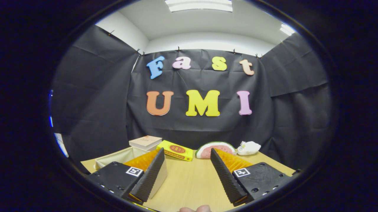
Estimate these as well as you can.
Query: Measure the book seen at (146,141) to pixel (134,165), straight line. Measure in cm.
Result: About 67.9 centimetres.
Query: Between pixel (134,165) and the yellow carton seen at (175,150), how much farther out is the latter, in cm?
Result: About 53.7 centimetres.
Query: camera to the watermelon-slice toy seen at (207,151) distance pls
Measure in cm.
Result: About 60.2 centimetres.
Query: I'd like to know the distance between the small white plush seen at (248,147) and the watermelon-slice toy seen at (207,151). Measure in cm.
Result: About 32.0 centimetres.
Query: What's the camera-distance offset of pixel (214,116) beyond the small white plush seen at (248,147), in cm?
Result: About 39.5 centimetres.
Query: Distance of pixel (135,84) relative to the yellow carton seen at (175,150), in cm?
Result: About 102.1 centimetres.
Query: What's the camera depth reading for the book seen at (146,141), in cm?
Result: About 64.3 centimetres.
